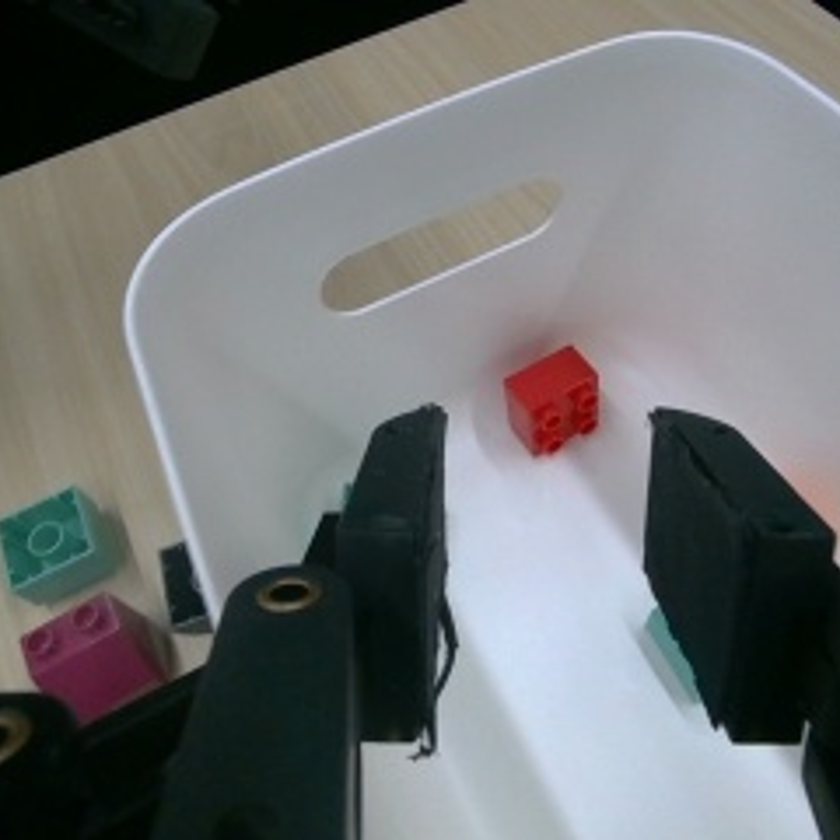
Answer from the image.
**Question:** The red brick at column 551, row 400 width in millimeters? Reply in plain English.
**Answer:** For the red brick at column 551, row 400, the width is 36 millimetres.

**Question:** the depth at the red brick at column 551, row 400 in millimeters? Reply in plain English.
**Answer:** Along the camera's viewing axis, the red brick at column 551, row 400 is 284 millimetres out.

